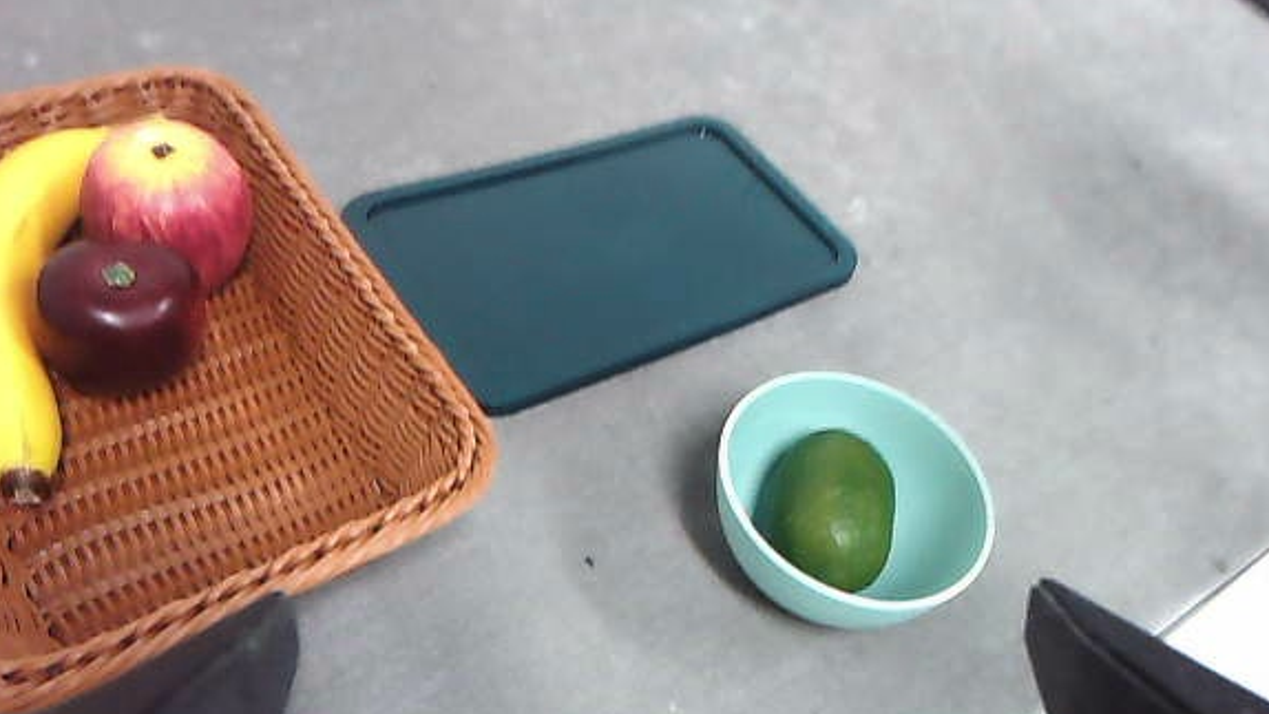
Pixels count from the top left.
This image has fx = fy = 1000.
the teal bowl at <942, 536> grasp width (m)	0.12
the avocado at <823, 513> z distance from camera (m)	0.42
estimated depth of the banana at <18, 206> (m)	0.42
